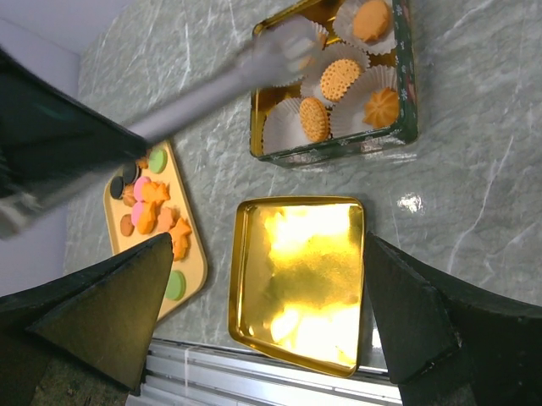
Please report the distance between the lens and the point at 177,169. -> 0.533 metres
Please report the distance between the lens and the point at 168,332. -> 0.507 metres
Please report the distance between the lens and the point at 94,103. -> 0.796 metres
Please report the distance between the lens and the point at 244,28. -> 0.492 metres
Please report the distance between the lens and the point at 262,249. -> 0.412 metres
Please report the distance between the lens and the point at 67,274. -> 0.766 metres
